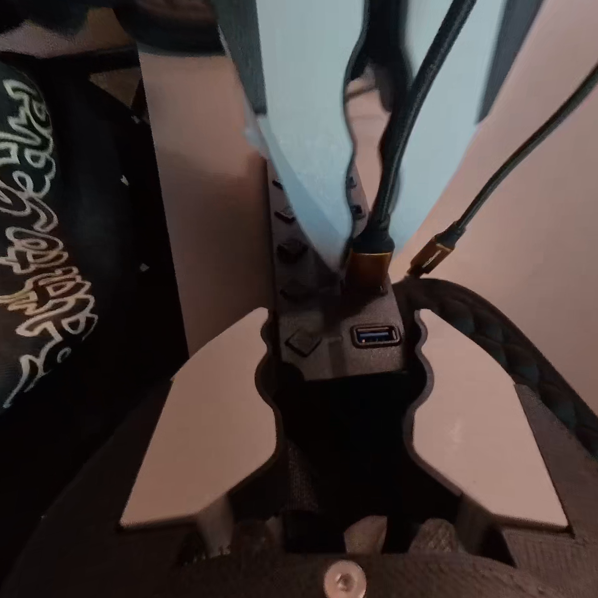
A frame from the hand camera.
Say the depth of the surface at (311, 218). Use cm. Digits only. 12.2
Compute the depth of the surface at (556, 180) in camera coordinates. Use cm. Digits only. 23.3
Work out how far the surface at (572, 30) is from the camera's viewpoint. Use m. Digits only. 0.337
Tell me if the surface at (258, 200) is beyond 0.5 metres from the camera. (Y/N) N
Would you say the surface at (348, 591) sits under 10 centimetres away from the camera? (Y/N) Y
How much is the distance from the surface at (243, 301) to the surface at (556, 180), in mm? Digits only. 225
